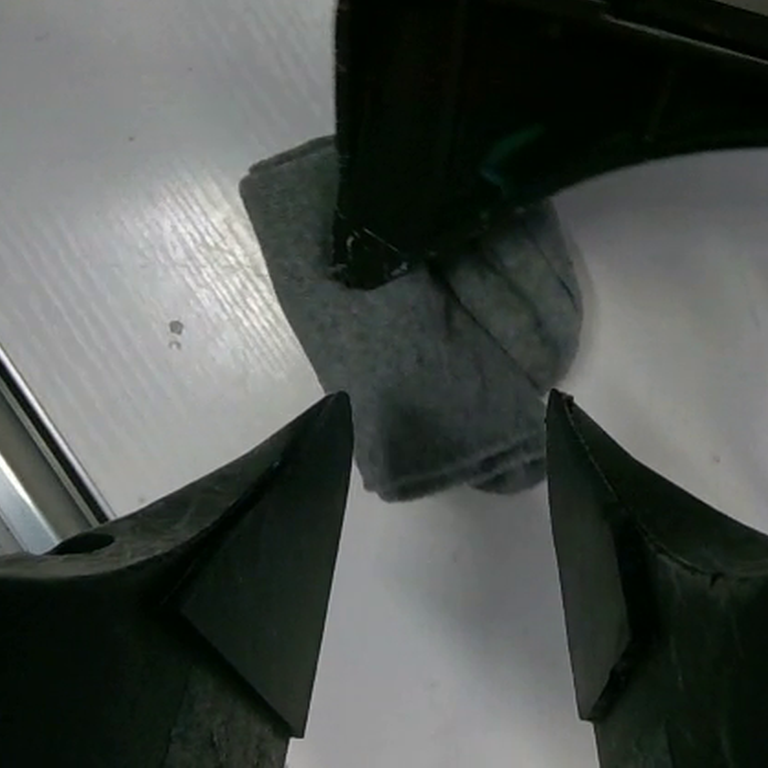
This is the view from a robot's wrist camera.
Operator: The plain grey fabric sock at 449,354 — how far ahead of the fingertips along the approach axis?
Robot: 3.5 cm.
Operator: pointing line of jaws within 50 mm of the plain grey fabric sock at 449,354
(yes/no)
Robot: Yes.
